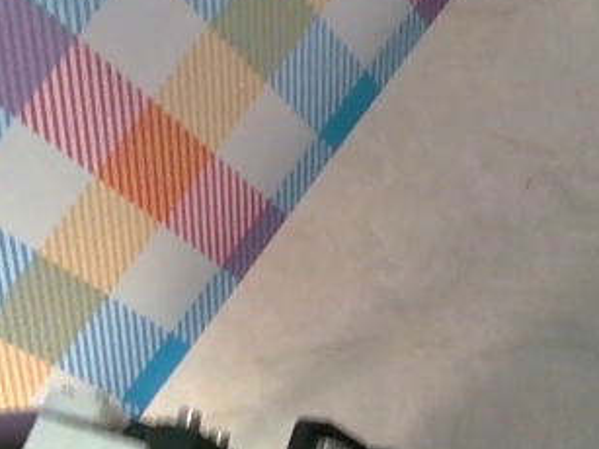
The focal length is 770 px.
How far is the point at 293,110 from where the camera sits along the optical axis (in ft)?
2.632

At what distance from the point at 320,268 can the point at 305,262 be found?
0.078 feet

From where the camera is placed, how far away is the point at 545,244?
559 millimetres

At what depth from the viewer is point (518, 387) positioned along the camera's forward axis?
51.1cm

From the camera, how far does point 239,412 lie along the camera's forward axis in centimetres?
66.0

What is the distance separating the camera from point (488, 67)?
700 mm

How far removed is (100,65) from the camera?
677 mm

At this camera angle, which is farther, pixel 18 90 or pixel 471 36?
pixel 471 36

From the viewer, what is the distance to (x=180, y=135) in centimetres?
74.0

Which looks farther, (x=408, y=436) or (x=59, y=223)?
(x=59, y=223)

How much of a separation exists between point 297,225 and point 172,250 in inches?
5.16

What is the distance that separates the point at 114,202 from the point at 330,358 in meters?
0.257

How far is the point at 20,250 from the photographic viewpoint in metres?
0.686

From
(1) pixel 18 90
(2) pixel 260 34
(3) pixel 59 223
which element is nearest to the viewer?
(1) pixel 18 90

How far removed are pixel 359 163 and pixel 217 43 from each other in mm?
175

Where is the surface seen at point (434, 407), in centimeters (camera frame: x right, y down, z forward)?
(9.6, 13.1, 54.3)

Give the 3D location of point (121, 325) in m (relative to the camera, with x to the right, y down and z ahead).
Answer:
(-0.179, 0.102, 0.767)

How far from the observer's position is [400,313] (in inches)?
23.98

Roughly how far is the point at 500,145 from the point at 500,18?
154 millimetres

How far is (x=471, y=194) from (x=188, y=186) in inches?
11.10

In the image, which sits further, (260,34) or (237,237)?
(237,237)

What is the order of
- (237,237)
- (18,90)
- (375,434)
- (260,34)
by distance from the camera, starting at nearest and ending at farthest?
1. (375,434)
2. (18,90)
3. (260,34)
4. (237,237)

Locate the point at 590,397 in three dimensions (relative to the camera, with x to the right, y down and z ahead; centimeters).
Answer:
(18.3, 10.9, 47.8)
